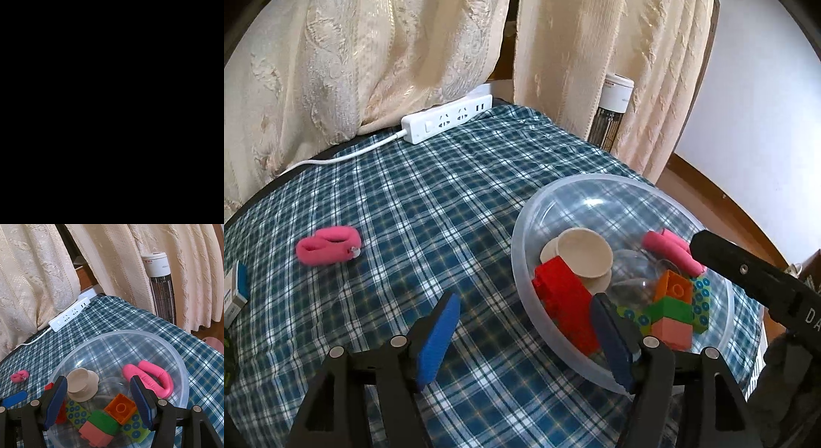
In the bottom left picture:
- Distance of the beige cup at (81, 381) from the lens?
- Around 19.1cm.
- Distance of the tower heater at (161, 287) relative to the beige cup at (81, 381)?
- Around 52.8cm.
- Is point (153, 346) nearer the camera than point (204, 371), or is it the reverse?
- Point (204, 371).
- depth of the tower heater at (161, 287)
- Around 52.3cm.
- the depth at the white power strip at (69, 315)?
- Around 45.8cm.
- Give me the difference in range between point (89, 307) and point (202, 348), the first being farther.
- Around 30.8cm.
